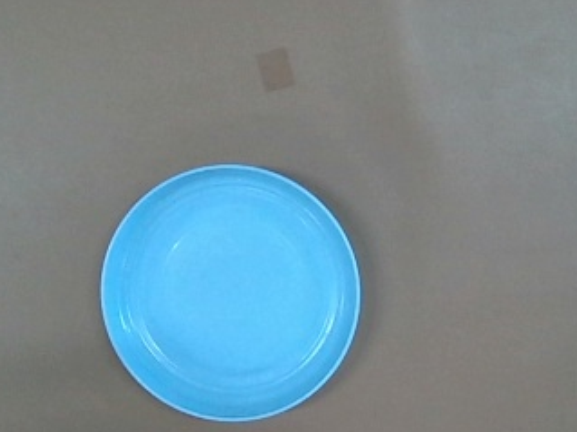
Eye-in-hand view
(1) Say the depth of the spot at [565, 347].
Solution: ~54.6 centimeters.
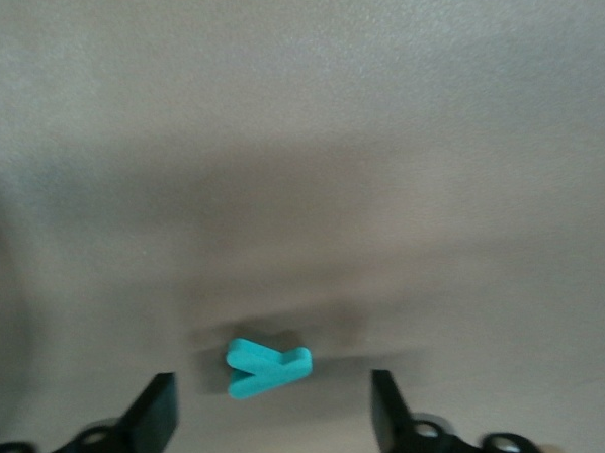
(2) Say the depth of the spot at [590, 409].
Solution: ~16.8 centimeters.
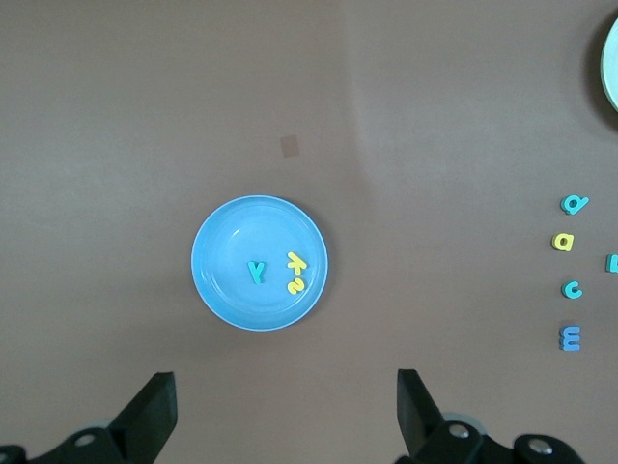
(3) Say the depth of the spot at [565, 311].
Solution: ~54.7 centimeters.
